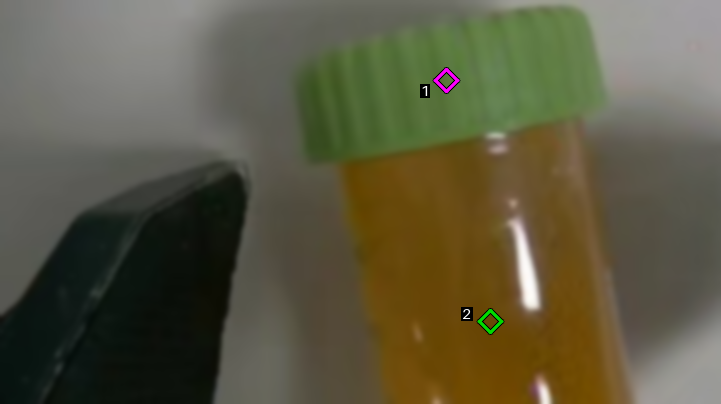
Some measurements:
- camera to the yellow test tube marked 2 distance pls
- It's 0.090 meters away.
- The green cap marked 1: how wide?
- About 0.012 meters, judging by the image.
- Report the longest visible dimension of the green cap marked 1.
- It comes to about 0.034 meters.
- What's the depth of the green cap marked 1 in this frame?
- Around 0.083 meters.
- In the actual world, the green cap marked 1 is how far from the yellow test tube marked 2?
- Somewhere around 0.027 meters.
